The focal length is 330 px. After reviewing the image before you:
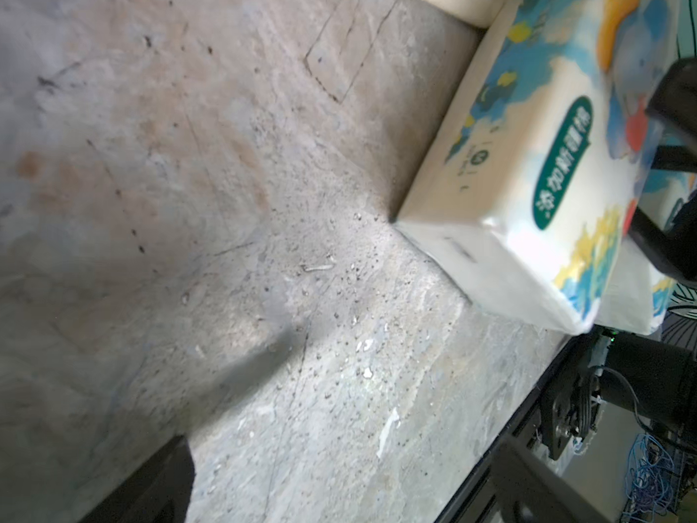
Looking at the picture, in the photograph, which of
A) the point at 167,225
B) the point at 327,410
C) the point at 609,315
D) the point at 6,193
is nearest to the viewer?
the point at 6,193

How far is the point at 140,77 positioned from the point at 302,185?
0.052 meters

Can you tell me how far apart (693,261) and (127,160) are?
268mm

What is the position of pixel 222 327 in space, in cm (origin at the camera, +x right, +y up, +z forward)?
(-4.0, -1.9, 10.4)

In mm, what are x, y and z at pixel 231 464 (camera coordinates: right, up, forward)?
(-40, -65, 114)

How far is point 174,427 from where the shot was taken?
10.0 centimetres

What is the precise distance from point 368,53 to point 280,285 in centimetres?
8.6

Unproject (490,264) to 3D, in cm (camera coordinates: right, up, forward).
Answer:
(5.5, -0.1, 13.1)

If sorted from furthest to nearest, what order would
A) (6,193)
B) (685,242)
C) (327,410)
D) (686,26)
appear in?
(686,26), (685,242), (327,410), (6,193)

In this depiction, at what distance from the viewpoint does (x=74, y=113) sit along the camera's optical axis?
7.5 centimetres

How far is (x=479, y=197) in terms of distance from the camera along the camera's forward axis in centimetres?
11.6

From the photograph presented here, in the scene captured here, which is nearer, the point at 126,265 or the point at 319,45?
the point at 126,265

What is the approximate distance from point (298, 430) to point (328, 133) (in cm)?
10.5

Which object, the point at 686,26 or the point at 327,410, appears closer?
the point at 327,410

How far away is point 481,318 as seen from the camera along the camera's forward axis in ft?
0.655

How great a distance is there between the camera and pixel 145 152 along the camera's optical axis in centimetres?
8.5

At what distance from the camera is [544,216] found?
0.118 meters

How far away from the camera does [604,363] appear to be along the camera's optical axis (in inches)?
11.95

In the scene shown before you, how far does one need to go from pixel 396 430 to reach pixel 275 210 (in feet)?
0.395

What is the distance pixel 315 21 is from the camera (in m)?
0.108

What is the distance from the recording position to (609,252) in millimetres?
146

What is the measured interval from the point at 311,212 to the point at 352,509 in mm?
130

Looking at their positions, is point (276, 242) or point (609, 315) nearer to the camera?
point (276, 242)
